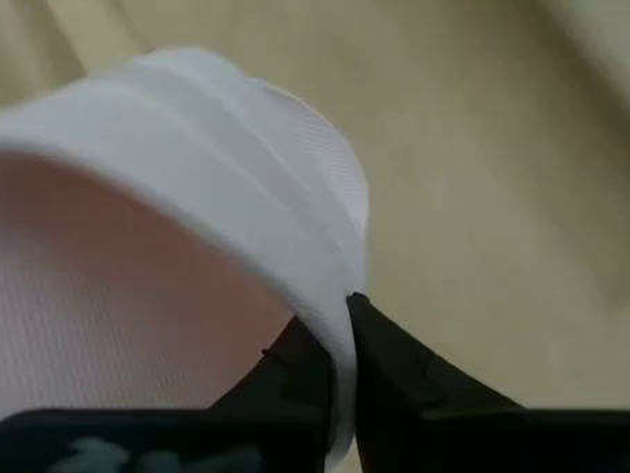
the surface at 73,290 distance from the surface at 385,66 (centimeters): 23.0
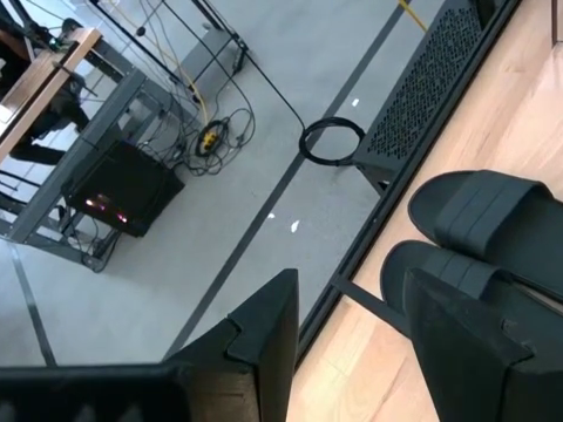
the surface at 516,310 distance from the surface at 183,84 (centimeters): 299.4
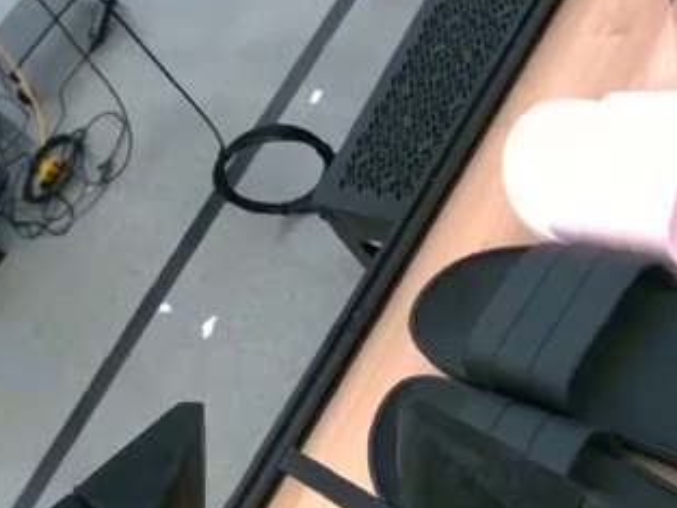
the surface at 174,107 distance from the surface at 455,158 (centimeters): 200.5
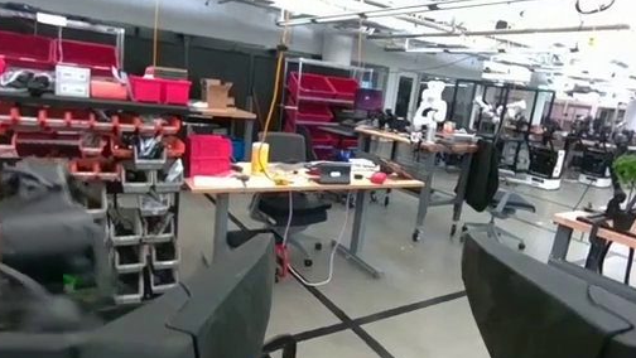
the surface at 319,144 distance from the surface at 396,96 (centimeters): 149.1
